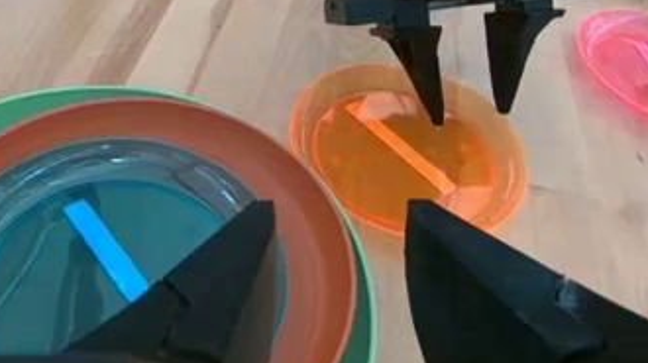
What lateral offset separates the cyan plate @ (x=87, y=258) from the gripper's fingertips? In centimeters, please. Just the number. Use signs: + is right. -10.1
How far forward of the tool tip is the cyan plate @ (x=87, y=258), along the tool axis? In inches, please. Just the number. 6.4
